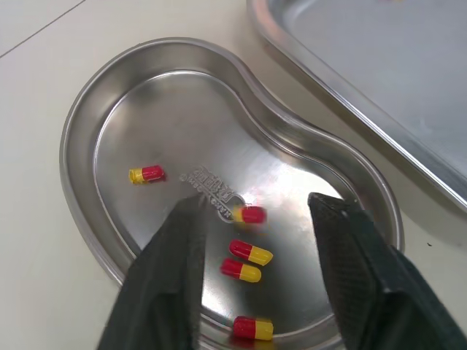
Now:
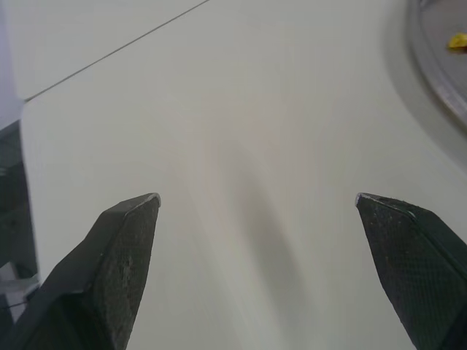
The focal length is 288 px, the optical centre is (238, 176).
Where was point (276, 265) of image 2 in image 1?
out of view
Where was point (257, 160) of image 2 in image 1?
out of view
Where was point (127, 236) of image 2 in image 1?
on the gripper
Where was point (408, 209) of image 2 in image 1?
on the gripper
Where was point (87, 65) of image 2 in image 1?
out of view
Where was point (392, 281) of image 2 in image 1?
on the gripper
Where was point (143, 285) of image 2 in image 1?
on the gripper
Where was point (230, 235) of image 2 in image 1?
out of view
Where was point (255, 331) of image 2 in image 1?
out of view
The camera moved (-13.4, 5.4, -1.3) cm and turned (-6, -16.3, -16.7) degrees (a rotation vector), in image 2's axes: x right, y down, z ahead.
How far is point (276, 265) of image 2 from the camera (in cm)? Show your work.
Same point in image 1: out of view, so can't triangulate
Estimated depth ≈ 17.4 cm
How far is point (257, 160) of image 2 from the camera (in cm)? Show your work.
Same point in image 1: out of view, so can't triangulate
Estimated depth ≈ 19.6 cm
